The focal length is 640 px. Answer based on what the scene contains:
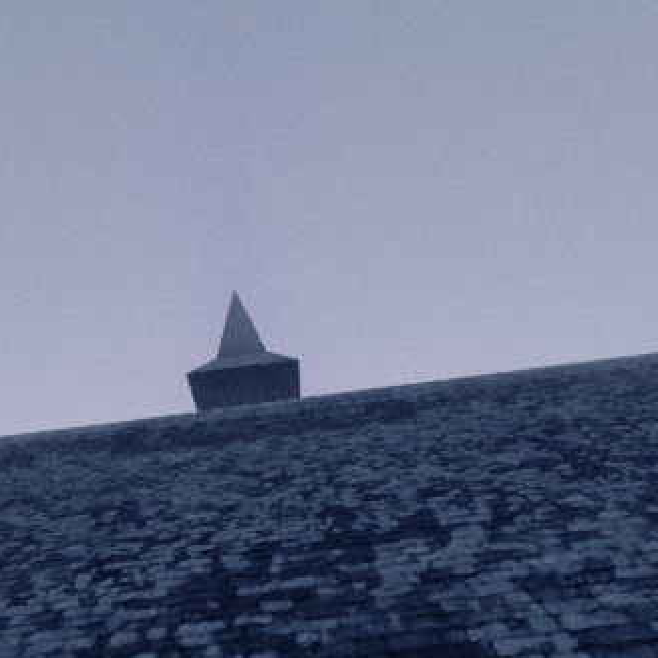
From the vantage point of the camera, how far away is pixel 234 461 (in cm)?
1040

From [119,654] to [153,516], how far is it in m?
2.99

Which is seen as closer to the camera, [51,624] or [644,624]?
[644,624]

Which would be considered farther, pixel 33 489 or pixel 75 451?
pixel 75 451

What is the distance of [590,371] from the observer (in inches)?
509

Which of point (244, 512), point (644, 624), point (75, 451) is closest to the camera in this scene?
point (644, 624)

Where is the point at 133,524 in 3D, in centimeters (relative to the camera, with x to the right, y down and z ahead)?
(-276, 280, 849)

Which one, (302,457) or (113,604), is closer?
(113,604)

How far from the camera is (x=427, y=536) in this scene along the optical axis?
755 centimetres

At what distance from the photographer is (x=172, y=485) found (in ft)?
31.7

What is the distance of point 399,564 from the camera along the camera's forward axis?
7.00m

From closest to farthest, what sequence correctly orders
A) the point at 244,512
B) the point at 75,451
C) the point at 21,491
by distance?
the point at 244,512 → the point at 21,491 → the point at 75,451

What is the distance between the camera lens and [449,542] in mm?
7378

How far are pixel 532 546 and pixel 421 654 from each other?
2.17 meters

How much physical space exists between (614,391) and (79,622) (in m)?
9.65

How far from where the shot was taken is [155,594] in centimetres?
675

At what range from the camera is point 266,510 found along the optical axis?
8.57 metres

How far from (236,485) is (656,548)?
543 centimetres

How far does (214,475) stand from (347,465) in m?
2.11

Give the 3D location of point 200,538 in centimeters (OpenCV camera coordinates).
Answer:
(-170, 278, 794)

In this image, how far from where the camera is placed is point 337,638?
19.1 feet

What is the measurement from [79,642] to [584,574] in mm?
5192

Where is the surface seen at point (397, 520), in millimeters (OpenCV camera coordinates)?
(818, 2481, 7995)
